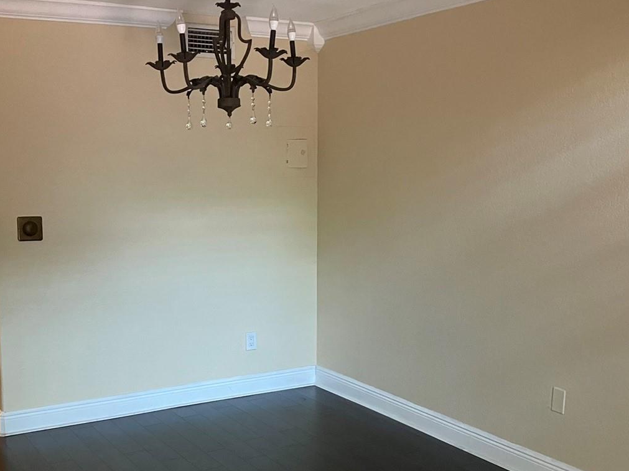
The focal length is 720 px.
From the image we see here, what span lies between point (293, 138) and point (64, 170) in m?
1.53

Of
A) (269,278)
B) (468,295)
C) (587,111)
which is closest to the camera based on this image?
(587,111)

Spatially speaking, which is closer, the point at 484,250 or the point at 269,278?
the point at 484,250

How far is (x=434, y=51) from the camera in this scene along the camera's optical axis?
13.1 feet

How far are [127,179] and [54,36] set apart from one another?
88 cm

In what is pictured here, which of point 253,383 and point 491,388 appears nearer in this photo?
point 491,388

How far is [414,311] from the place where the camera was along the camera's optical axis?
13.7 feet

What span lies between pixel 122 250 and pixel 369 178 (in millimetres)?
1555

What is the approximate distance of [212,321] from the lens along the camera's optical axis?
459cm

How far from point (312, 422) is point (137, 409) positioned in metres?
1.09

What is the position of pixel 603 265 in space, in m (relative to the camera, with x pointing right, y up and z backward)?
(1.23, -0.13, -3.20)

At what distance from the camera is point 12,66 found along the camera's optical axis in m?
3.83

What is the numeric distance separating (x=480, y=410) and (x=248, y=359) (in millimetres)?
1627

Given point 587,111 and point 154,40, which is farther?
point 154,40

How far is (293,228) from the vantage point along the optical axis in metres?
4.86

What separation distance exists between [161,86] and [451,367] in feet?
7.70

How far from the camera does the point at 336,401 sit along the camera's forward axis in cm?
469

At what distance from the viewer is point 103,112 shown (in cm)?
411

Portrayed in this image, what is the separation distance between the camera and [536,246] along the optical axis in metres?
3.48

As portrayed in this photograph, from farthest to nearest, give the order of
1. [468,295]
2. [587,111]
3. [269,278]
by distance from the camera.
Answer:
[269,278]
[468,295]
[587,111]

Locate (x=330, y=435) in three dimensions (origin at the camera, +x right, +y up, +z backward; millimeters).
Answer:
(89, -1144, -4072)

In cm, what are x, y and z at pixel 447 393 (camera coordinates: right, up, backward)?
(73, -87, -400)

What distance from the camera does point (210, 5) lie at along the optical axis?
13.2ft
